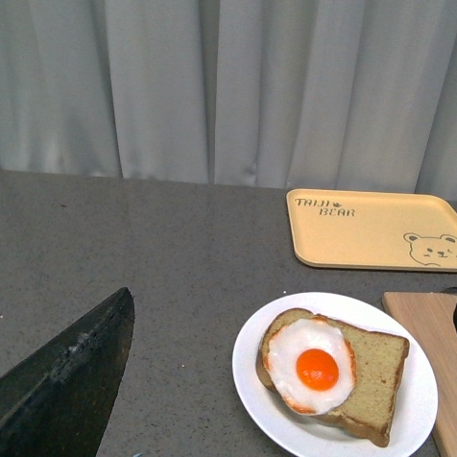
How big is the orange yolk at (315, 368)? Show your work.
True size ≈ 3.9 cm
Opposite edges: (301, 354), (333, 385)
Apparent size = √((333 − 301)² + (385 − 354)²) = 45 px
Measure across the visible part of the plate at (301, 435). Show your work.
True size ≈ 19.8 cm
Opposite edges: (233, 374), (433, 374)
Apparent size = 433 − 233 = 200 px
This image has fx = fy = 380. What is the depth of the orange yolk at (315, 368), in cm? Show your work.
Distance = focal length × true size / apparent size = 380 × 3.9 / 45 = 32.9 cm
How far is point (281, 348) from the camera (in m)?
0.360
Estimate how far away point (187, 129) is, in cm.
70.7
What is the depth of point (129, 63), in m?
0.642
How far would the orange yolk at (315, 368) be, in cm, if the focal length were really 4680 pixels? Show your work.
Distance = focal length × true size / apparent size = 4680 × 3.9 / 45 = 405.6 cm
